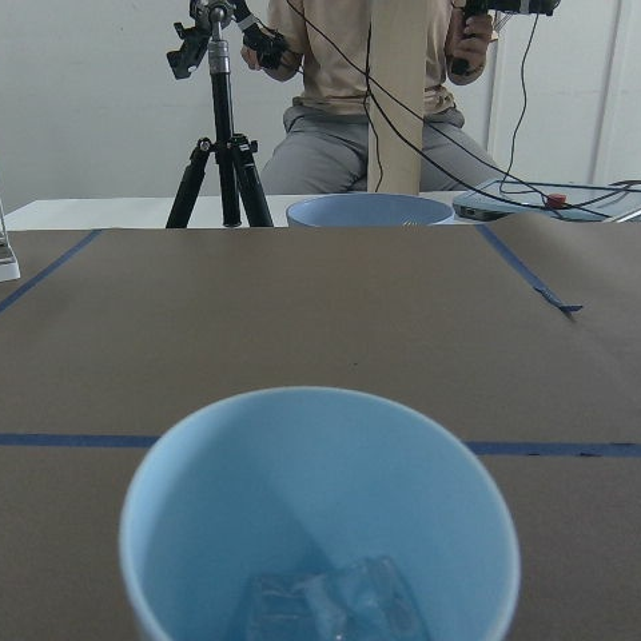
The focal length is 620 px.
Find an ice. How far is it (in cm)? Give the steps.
Location: (335, 601)
Endpoints: (245, 598), (413, 598)
Size in pixels = 413 - 245 = 168 px
Physical size ≈ 5.2 cm
Distance = focal length · physical size / size in pixels = 620 · 5.2 / 168 = 19.2 cm
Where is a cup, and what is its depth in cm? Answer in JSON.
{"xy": [323, 508], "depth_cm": 19.9}
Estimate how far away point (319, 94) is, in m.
1.58
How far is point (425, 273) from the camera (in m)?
0.51
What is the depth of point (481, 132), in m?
2.39
